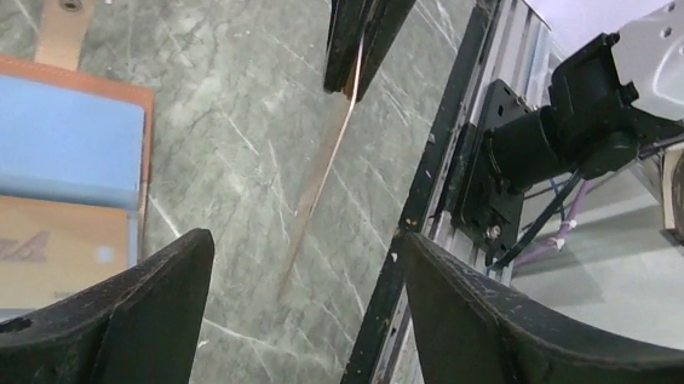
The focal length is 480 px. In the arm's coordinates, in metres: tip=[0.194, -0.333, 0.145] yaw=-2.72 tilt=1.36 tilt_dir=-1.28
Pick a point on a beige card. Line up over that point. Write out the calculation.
Beige card: at (1, 252)
Where the gripper would land: (182, 309)
Error right in the picture ≈ -0.087 m
Error up in the picture ≈ 0.011 m
Picture right, in the arm's axes = (cos(yaw), sin(yaw)) = (cos(-2.72), sin(-2.72)) = (-0.912, -0.409)
Picture up, in the arm's axes = (-sin(yaw), cos(yaw)) = (0.409, -0.912)
Move = error right × picture right + error up × picture up = -0.087 × (-0.912, -0.409) + 0.011 × (0.409, -0.912) = (0.084, 0.026) m
Target = tip + move = (0.194, -0.333) + (0.084, 0.026) = (0.278, -0.307) m
Length of the move = √(0.084² + 0.026²) = 0.088 m
Already lined up (within 0.02 m)? 0.088 ≥ 0.02, so no
